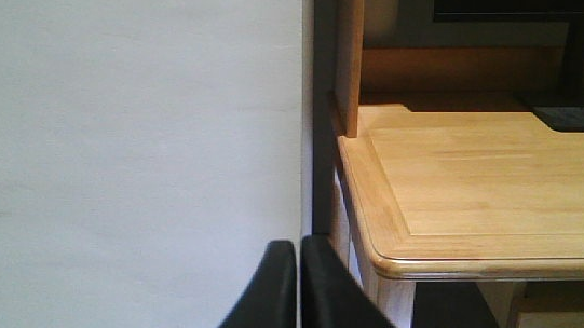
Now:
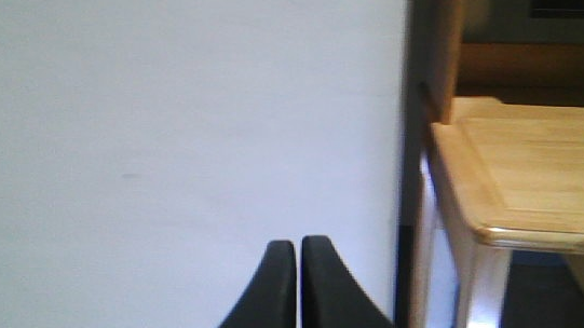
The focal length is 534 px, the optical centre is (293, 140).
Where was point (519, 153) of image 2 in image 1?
[425, 167]
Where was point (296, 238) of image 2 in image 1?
[200, 270]
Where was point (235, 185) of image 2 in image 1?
[127, 216]
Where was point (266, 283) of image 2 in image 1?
on the gripper
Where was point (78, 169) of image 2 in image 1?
out of view
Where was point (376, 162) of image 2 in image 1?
[280, 182]
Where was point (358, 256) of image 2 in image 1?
hidden
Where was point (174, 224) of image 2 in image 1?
[59, 265]
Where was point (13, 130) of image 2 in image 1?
out of view
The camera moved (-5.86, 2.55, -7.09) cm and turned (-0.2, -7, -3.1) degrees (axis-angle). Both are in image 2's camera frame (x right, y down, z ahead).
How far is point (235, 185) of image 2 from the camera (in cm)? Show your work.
Match in image 1: (127, 216)
Lens distortion: small
Without the rotation = (127, 216) rotated by (0.2, 7, 3.1) degrees = (193, 205)
Parallax in x = 193 - 235 = -42 px
Pixels from centre = 193 - 293 = -100 px
Depth = (focal length * move right - pixels from centre * move ahead) / parallax = (534 * (-5.86) - (-100) * (-7.09)) / (-42) = (-3129.24 - 709) / (-42) = -3838.24 / (-42) = 91.4 cm
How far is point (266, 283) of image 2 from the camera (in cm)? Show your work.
Match in image 1: it moves with the camera, so can't triangulate
Depth ~ 9.5 cm
